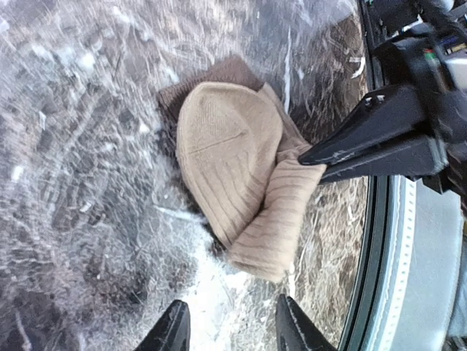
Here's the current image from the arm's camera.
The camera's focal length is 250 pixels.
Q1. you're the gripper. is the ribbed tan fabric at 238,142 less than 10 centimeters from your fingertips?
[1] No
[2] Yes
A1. [2] Yes

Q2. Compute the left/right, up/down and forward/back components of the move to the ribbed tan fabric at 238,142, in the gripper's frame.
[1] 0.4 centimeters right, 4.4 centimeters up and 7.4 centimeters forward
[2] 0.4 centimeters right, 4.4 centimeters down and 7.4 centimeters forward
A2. [1] 0.4 centimeters right, 4.4 centimeters up and 7.4 centimeters forward

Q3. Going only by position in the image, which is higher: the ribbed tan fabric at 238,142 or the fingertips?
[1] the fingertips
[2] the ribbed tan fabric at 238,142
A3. [2] the ribbed tan fabric at 238,142

